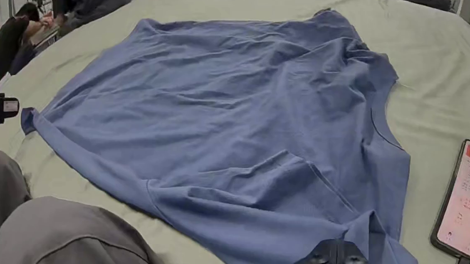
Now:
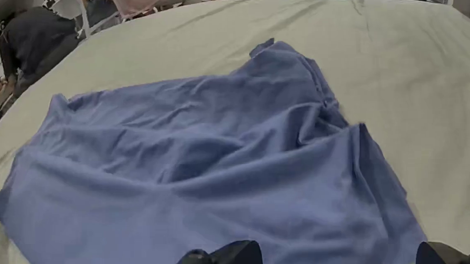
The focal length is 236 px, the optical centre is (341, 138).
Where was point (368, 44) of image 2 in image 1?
[386, 25]
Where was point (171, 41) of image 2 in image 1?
[242, 4]
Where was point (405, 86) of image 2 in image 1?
[406, 47]
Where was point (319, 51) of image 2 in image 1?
[354, 24]
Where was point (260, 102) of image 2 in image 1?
[323, 35]
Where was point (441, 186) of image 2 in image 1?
[417, 84]
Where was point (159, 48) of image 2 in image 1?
[233, 6]
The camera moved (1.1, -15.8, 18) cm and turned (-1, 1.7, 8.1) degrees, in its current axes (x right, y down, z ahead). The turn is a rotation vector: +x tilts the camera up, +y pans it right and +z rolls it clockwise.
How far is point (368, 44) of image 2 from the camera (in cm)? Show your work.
In image 1: (386, 25)
Lens distortion: too large to triangulate
Estimated depth ≈ 40.9 cm
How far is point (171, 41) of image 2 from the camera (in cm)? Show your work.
In image 1: (242, 4)
Lens distortion: too large to triangulate
Estimated depth ≈ 43.5 cm
